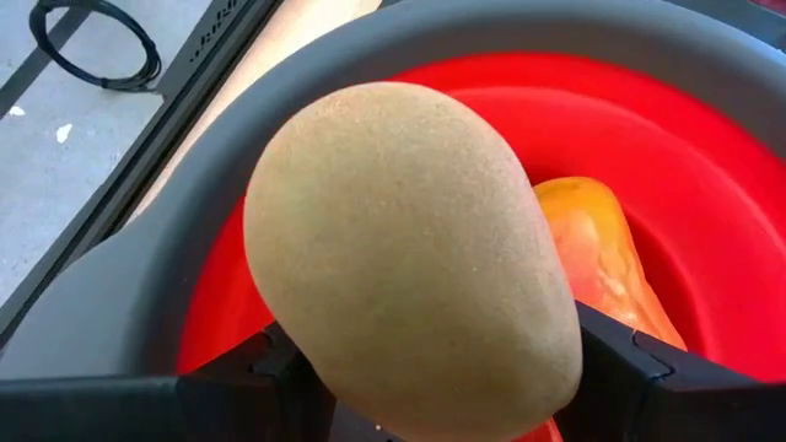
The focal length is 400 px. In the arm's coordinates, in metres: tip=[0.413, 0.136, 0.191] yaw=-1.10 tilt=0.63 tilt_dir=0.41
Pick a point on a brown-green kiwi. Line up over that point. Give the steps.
Brown-green kiwi: pixel (412, 257)
Where the gripper would land: (432, 294)
Offset right in the image: about -0.010 m
Offset up in the image: about 0.001 m
Image right, in the arm's axes = (cos(yaw), sin(yaw)) = (cos(-1.10), sin(-1.10)) = (0.454, -0.891)
Image up, in the arm's axes = (-sin(yaw), cos(yaw)) = (0.891, 0.454)
Move = offset right * image right + offset up * image up = -0.010 * (0.454, -0.891) + 0.001 * (0.891, 0.454) = (-0.004, 0.009) m
Target = tip + move = (0.413, 0.136) + (-0.004, 0.009) = (0.409, 0.145) m
Distance to move = sqrt((-0.004)^2 + 0.009^2) = 0.010 m
Lined up to begin with (within 0.02 m)? 0.010 < 0.02, so yes
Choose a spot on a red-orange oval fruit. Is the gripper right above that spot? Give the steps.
Red-orange oval fruit: pixel (603, 265)
Where the gripper would land: (432, 294)
Offset right in the image: about 0.050 m
Offset up in the image: about 0.009 m
Image right, in the arm's axes = (cos(yaw), sin(yaw)) = (cos(-1.10), sin(-1.10)) = (0.454, -0.891)
Image up, in the arm's axes = (-sin(yaw), cos(yaw)) = (0.891, 0.454)
Move = offset right * image right + offset up * image up = 0.050 * (0.454, -0.891) + 0.009 * (0.891, 0.454) = (0.031, -0.040) m
Target = tip + move = (0.413, 0.136) + (0.031, -0.040) = (0.444, 0.096) m
Distance to move = sqrt(0.031^2 + (-0.040)^2) = 0.051 m
Lined up (within 0.02 m)? 0.051 >= 0.02, so no
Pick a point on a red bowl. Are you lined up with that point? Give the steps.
Red bowl: pixel (725, 210)
Where the gripper would land: (432, 294)
Offset right in the image: about 0.094 m
Offset up in the image: about 0.028 m
Image right, in the arm's axes = (cos(yaw), sin(yaw)) = (cos(-1.10), sin(-1.10)) = (0.454, -0.891)
Image up, in the arm's axes = (-sin(yaw), cos(yaw)) = (0.891, 0.454)
Move = offset right * image right + offset up * image up = 0.094 * (0.454, -0.891) + 0.028 * (0.891, 0.454) = (0.068, -0.071) m
Target = tip + move = (0.413, 0.136) + (0.068, -0.071) = (0.481, 0.065) m
Distance to move = sqrt(0.068^2 + (-0.071)^2) = 0.098 m
Lined up (within 0.02 m)? 0.098 >= 0.02, so no
